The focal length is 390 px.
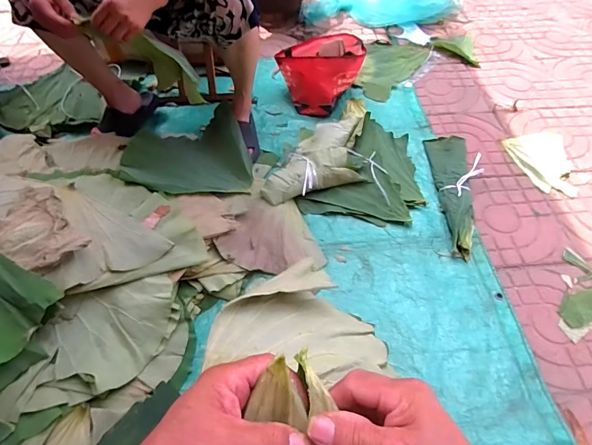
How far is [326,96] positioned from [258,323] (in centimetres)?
84.6

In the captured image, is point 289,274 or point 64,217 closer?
point 289,274

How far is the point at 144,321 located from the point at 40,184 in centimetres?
36.7

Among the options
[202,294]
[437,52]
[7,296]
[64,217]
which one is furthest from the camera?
[437,52]

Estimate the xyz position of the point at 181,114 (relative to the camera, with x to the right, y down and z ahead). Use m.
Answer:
(-0.390, -0.366, 1.327)

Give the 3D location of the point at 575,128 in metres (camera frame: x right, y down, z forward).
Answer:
(0.916, -0.308, 1.283)

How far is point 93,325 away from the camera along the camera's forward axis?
0.814 meters

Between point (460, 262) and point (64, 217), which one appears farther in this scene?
point (460, 262)

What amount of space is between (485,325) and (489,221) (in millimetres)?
314

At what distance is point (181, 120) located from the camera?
131.5cm

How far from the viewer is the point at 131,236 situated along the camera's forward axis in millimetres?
868

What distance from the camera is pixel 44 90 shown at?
4.379 feet

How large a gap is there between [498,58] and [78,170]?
1.513 metres

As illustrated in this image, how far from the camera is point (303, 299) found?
759 millimetres

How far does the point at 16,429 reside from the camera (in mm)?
694

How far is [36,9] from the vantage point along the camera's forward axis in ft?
2.434

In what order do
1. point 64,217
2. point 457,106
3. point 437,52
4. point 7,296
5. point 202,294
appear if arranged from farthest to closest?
point 437,52
point 457,106
point 202,294
point 64,217
point 7,296

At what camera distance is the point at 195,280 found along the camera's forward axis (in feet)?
3.072

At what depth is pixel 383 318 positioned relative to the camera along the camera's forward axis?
913 millimetres

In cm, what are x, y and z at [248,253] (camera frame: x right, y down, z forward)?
(-11.9, 7.8, 97.9)

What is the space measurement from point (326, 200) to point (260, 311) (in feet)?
1.594

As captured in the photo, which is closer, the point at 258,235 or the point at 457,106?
the point at 258,235

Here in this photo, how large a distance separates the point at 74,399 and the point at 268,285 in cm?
43.5
